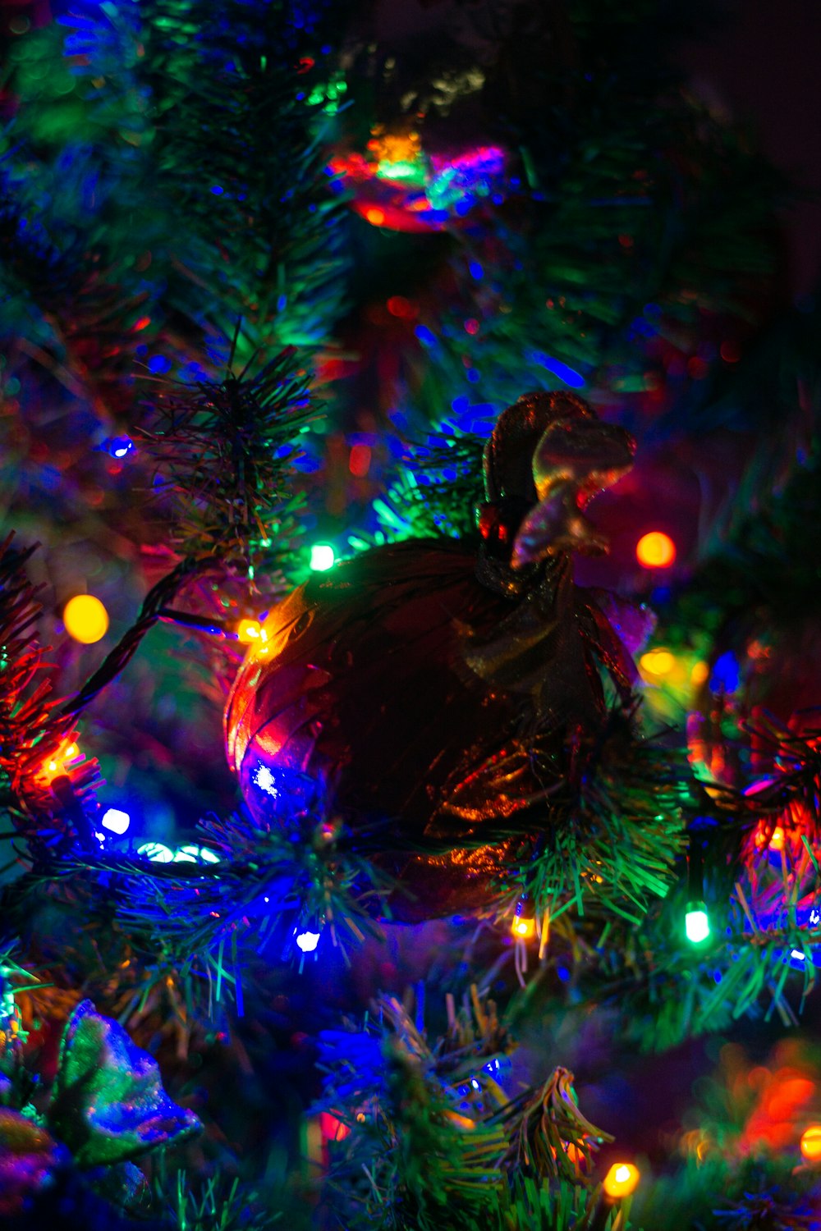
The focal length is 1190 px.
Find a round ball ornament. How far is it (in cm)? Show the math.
Location: (447, 674)
Edges: (351, 829), (602, 423)
Span in the image = sqrt((602 - 351)^2 + (829 - 423)^2) = 477 px
Real span ≈ 9.5 cm
Depth = focal length * real span / span in the image = 1190 * 9.5 / 477 = 23.7 cm
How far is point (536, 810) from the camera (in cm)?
23.8
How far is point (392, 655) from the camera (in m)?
0.236
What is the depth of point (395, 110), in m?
0.310
